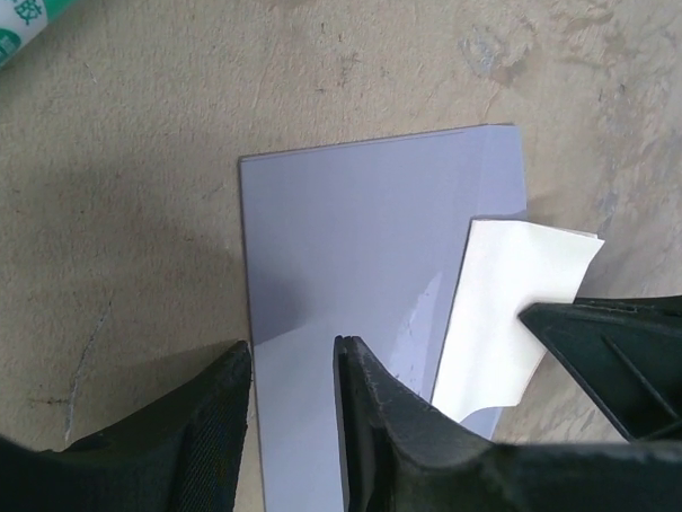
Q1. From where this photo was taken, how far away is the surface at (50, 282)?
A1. 0.108m

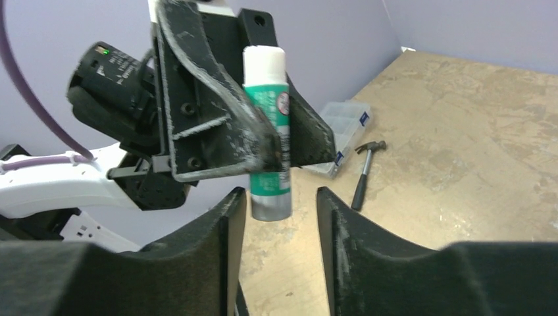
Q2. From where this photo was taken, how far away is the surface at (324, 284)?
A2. 0.499m

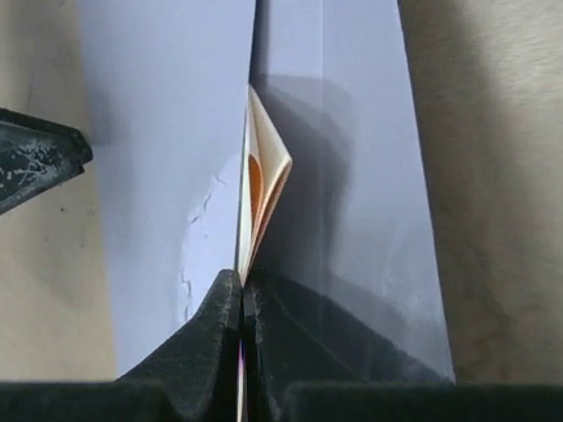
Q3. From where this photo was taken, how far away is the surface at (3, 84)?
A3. 0.252m

